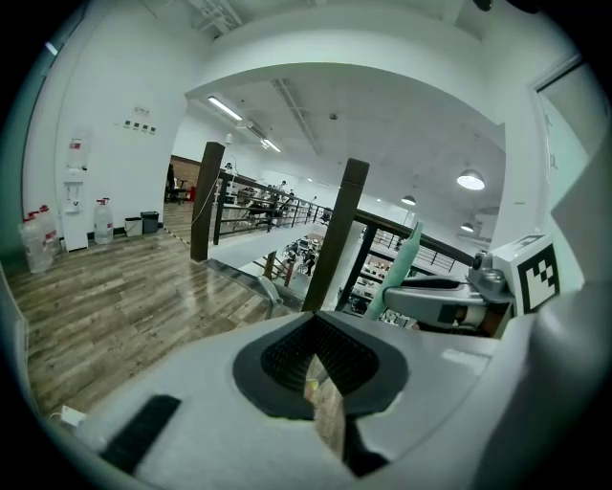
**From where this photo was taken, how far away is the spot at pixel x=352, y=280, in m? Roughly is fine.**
About 1.0 meters.

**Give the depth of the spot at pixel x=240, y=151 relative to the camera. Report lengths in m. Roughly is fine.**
I'd say 5.1 meters.

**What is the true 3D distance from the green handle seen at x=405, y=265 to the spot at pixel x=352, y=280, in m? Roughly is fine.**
Roughly 1.0 meters.

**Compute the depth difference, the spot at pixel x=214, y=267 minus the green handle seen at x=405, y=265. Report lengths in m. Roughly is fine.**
Roughly 1.3 meters farther from the camera.

